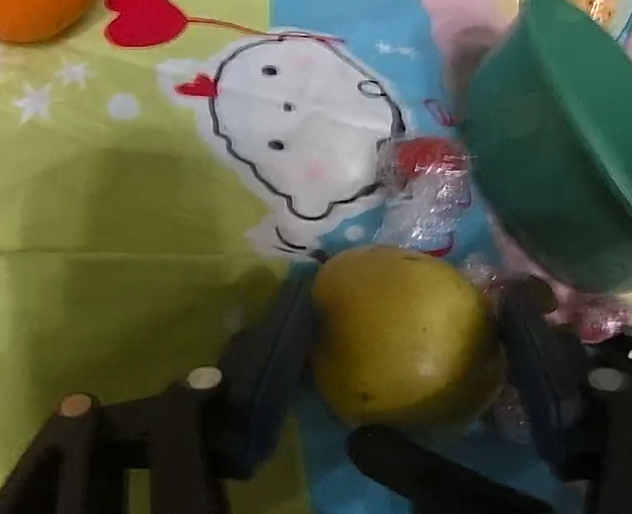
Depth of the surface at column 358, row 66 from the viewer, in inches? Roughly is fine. 9 in
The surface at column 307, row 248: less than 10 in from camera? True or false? true
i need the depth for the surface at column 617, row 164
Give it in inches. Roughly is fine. 12 in
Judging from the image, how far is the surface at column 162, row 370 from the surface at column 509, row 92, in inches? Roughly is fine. 7 in
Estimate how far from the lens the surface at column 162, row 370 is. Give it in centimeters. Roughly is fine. 12 cm
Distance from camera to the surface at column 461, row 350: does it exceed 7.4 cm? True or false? true
